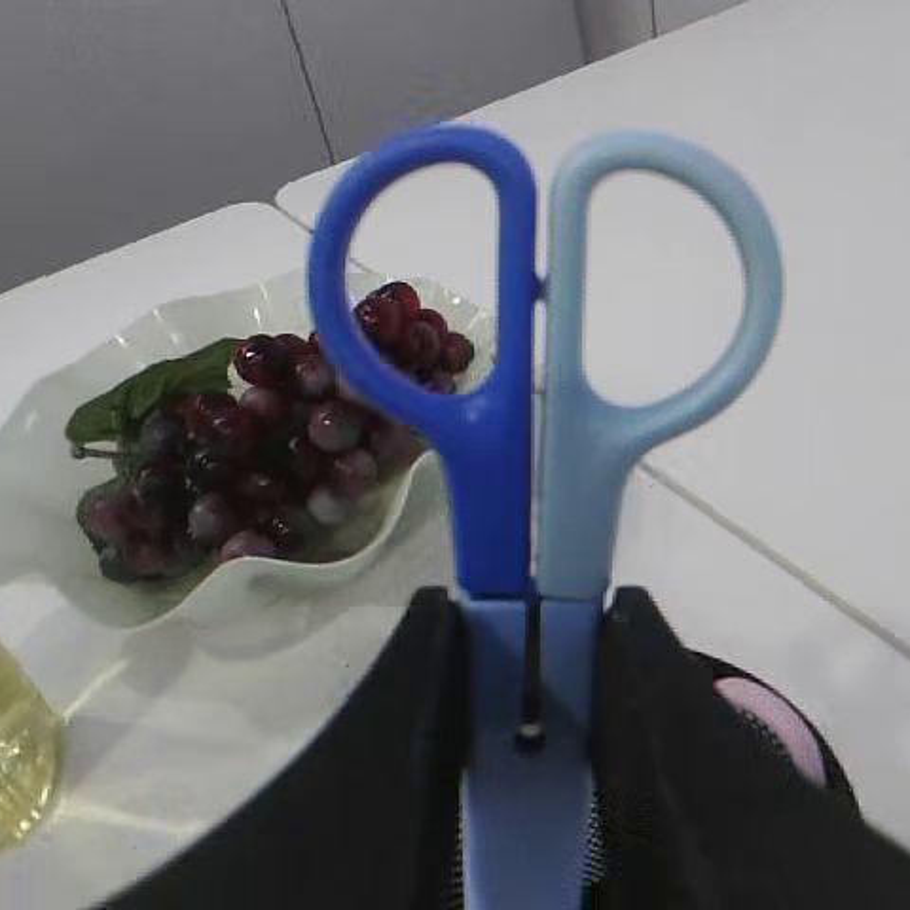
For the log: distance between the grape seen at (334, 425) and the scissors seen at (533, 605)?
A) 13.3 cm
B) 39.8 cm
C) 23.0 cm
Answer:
C) 23.0 cm
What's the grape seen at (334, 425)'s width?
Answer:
1.8 cm
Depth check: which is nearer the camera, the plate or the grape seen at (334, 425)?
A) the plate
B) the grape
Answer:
B) the grape
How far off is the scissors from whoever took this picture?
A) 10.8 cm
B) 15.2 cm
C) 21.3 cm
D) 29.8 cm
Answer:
A) 10.8 cm
